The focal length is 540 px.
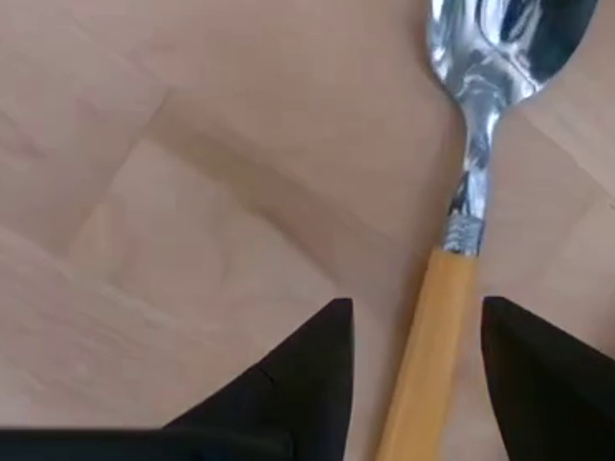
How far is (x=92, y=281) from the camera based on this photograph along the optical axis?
134 mm

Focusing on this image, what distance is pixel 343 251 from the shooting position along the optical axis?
5.49 inches

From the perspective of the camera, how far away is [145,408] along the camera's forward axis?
0.465 feet

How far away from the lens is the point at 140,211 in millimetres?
131

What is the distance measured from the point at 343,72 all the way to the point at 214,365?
0.267ft

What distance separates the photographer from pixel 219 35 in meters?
0.12

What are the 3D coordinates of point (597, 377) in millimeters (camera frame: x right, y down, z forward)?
(38, 19, 66)

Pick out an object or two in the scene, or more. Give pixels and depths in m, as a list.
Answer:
- orange handle (431, 339): 0.138 m
- spoon (509, 0): 0.123 m

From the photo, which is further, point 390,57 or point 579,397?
point 390,57

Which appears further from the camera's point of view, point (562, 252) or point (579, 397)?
point (562, 252)

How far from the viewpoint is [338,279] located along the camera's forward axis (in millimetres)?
141

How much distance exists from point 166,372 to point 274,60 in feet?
0.27

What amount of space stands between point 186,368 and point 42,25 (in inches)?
3.40

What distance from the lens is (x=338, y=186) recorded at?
13.6 cm

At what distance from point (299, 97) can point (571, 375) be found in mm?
89

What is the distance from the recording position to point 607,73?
137 mm

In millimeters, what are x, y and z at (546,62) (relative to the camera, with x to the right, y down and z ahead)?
(60, -42, 127)
